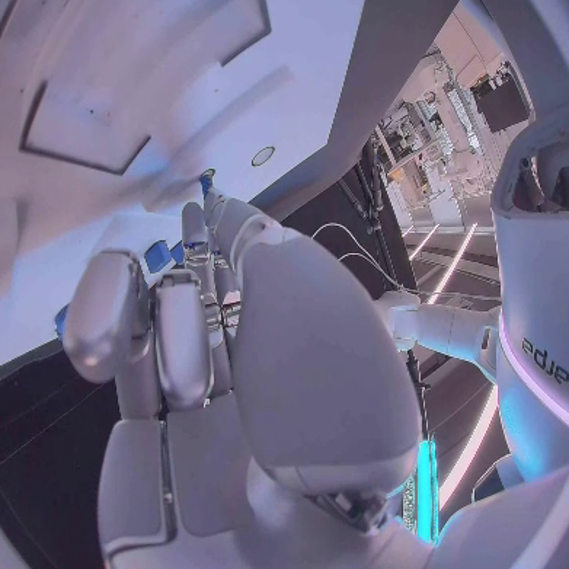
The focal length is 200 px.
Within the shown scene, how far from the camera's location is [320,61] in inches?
3.37

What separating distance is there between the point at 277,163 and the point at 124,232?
0.499 ft

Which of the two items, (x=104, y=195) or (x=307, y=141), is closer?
(x=104, y=195)

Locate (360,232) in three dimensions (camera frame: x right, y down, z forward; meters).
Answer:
(0.273, -0.147, 0.667)

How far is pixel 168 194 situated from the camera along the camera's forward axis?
4.30 inches

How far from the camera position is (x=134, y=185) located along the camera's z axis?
3.18 inches

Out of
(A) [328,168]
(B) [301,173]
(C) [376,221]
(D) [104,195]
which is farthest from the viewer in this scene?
(C) [376,221]

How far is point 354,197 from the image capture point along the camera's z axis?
65.3 centimetres

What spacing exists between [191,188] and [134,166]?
0.172ft

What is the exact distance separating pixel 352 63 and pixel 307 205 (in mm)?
559

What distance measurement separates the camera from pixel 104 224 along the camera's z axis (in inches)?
3.32

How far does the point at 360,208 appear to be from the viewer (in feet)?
2.154

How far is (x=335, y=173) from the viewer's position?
0.489 metres

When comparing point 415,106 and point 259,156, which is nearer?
point 259,156

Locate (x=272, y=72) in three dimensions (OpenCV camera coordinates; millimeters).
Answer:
(-4, -85, 75)

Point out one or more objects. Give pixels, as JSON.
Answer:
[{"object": "board", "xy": [146, 54]}]

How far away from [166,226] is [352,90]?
19.3cm

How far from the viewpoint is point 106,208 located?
77mm
